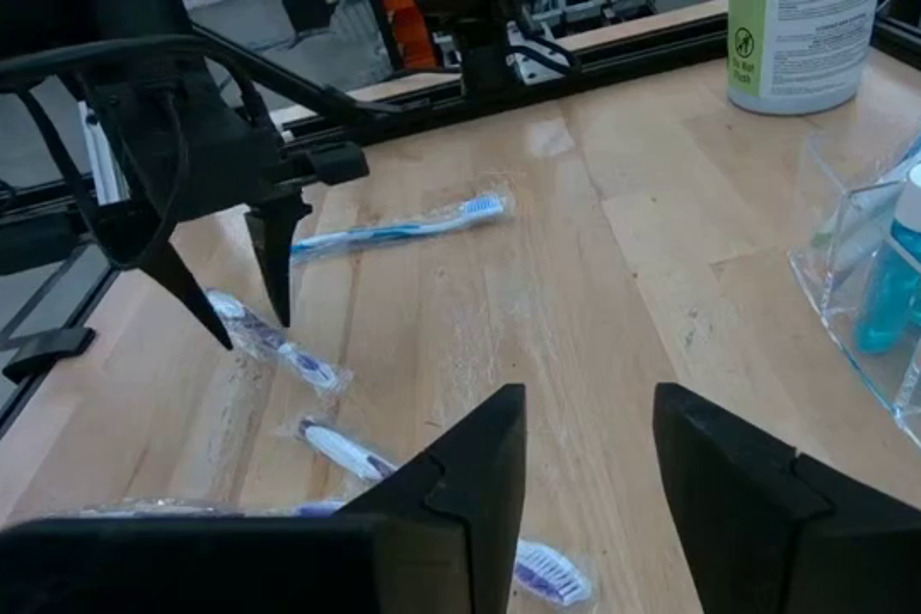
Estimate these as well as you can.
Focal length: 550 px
the toothbrush near x=478, y=210 distance from fingertips:
33.2 centimetres
